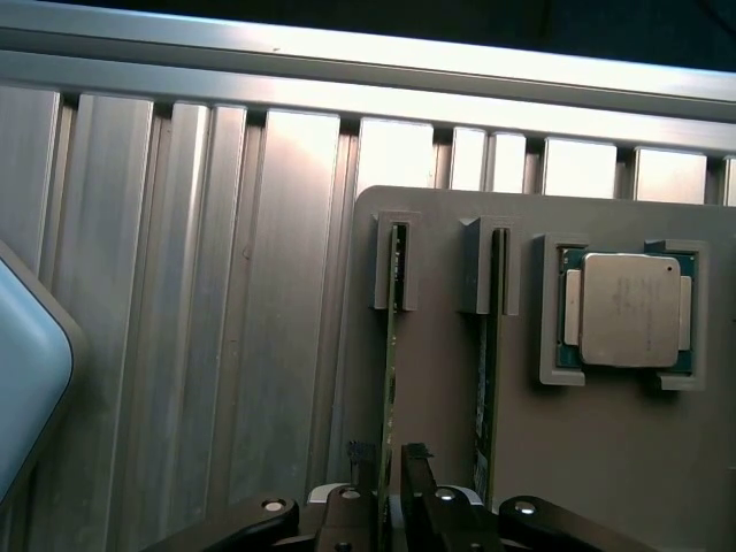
[request] From where this photo was taken, how far away is the point at (466, 473)?
A. 70.6 centimeters
B. 35.6 centimeters
C. 139.8 centimeters
D. 18.0 centimeters
[reply] D.
[request] the camera and the point at (703, 175) more than 10 centimeters apart?
A. Yes
B. No
[reply] A.
[request] What distance separates the point at (46, 476) from the camera?
A. 5.8 centimeters
B. 10.4 centimeters
C. 32.8 centimeters
D. 18.4 centimeters
[reply] D.
